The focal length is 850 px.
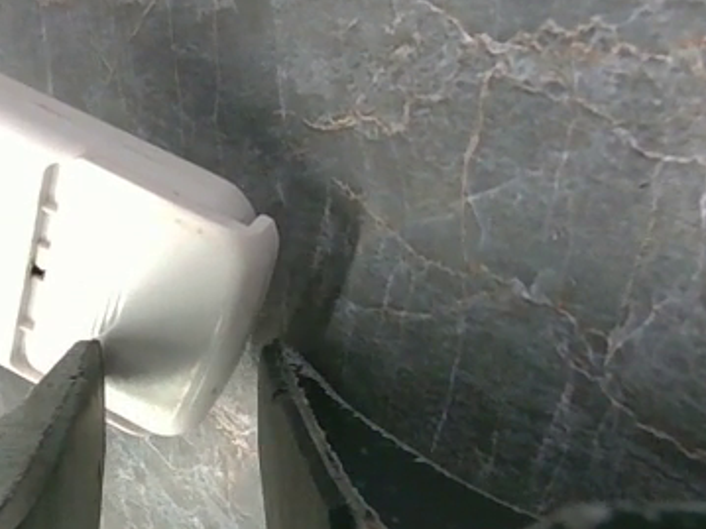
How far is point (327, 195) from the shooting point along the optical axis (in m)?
0.138

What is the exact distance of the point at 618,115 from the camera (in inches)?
3.96

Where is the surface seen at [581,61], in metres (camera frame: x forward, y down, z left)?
(0.103, -0.023, -0.025)

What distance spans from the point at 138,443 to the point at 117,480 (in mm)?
22

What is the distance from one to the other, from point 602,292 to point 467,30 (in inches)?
1.45

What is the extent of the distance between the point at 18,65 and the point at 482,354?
0.539 feet

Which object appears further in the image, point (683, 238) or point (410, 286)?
point (410, 286)

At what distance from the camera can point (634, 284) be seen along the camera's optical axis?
0.103m

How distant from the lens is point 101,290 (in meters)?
0.138

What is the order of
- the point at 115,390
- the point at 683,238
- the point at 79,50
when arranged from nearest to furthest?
the point at 683,238, the point at 115,390, the point at 79,50

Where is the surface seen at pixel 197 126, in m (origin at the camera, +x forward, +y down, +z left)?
(0.163, -0.027, 0.030)

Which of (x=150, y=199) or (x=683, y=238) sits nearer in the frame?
(x=683, y=238)

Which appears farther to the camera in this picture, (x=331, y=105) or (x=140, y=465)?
(x=140, y=465)

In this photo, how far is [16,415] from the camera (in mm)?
101

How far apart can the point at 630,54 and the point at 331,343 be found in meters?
0.066

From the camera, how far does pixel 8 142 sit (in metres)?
0.128

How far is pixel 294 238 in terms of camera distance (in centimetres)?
14.6

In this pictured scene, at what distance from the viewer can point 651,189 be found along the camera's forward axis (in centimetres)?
9.9

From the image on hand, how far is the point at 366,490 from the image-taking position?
0.275 ft

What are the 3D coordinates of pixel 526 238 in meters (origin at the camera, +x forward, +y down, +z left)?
(0.112, -0.003, -0.021)

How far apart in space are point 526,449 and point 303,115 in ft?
0.201

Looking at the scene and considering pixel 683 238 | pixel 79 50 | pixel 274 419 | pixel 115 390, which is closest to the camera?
pixel 683 238

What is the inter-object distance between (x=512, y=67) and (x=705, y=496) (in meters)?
0.053
